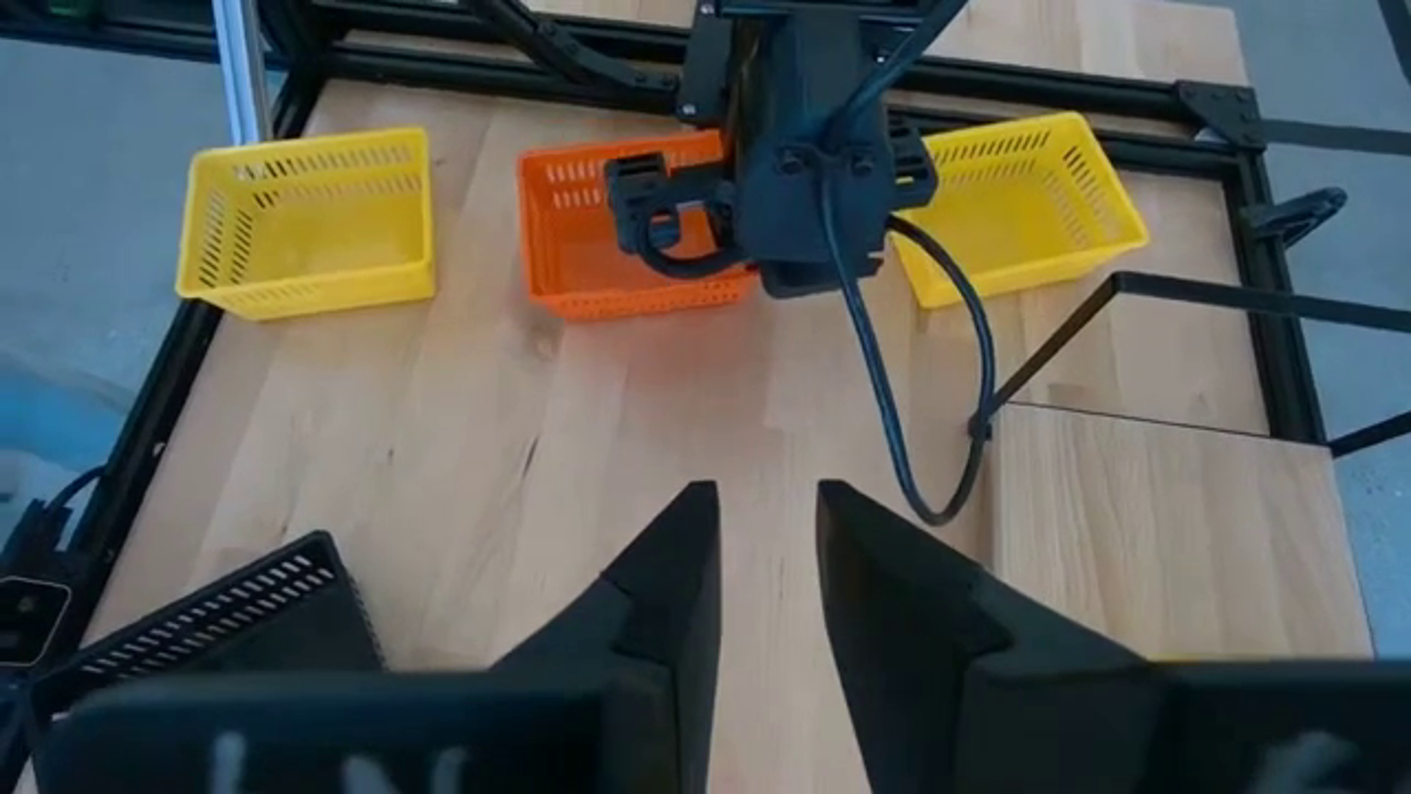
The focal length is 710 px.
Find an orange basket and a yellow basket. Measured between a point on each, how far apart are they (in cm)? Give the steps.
Orange basket: at (600, 267), depth ≈ 51.4 cm
Yellow basket: at (305, 234), depth ≈ 51.8 cm
Gap in the image plane ≈ 21.9 cm
Depth gap = 51.8 - 51.4 = 0.4 cm
Distance = √(gap in the image plane² + depth gap²) = √(21.9² + 0.4²) = 21.9 cm
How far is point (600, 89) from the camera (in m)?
0.567
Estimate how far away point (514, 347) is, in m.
0.492
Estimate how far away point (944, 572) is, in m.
0.074
